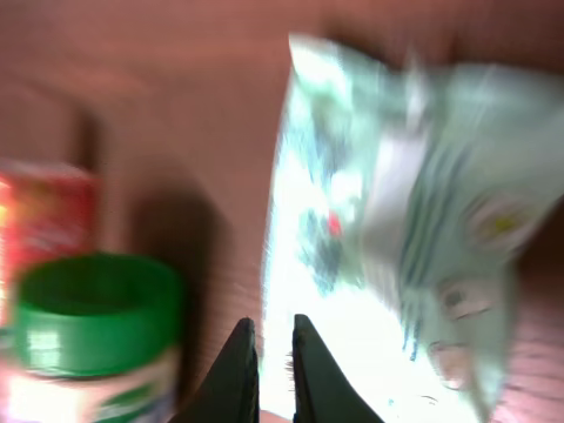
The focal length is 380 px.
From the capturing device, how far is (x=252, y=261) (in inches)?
6.03

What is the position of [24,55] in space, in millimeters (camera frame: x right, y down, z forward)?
(-158, -96, 225)

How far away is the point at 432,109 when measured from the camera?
11.1 centimetres

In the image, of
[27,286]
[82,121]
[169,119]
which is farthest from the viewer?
[82,121]

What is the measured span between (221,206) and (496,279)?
0.332 ft

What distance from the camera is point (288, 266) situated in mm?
142

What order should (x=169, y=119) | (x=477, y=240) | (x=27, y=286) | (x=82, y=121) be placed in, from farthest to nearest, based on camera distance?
1. (x=82, y=121)
2. (x=169, y=119)
3. (x=27, y=286)
4. (x=477, y=240)

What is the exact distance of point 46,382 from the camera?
0.124 m

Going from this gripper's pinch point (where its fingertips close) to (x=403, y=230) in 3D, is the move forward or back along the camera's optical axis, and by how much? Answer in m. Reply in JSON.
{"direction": "forward", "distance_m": 0.023}

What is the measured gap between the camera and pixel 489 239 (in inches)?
4.28

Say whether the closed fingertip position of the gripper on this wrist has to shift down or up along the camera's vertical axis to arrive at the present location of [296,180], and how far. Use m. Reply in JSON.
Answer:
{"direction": "up", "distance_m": 0.046}

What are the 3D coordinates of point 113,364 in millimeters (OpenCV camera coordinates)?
(-59, 54, 130)

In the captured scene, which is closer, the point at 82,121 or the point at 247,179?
the point at 247,179

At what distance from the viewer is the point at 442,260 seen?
115 mm

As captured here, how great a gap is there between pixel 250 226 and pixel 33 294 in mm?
82

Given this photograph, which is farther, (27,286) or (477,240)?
(27,286)

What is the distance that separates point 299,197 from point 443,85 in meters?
0.058

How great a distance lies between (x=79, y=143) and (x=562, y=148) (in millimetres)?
213

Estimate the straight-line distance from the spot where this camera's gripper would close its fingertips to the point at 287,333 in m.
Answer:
0.048

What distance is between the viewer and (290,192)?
13.9cm

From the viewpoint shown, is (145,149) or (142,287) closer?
(142,287)

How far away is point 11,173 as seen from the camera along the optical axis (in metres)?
0.165

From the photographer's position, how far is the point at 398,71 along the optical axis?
0.118 metres

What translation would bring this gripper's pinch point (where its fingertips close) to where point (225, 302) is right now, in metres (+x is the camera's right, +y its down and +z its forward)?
(-0.020, 0.005, 0.068)

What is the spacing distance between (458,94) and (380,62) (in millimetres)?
26

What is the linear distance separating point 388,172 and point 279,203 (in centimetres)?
4.2

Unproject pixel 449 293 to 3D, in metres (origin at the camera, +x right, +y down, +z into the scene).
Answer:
(0.050, 0.024, 0.115)
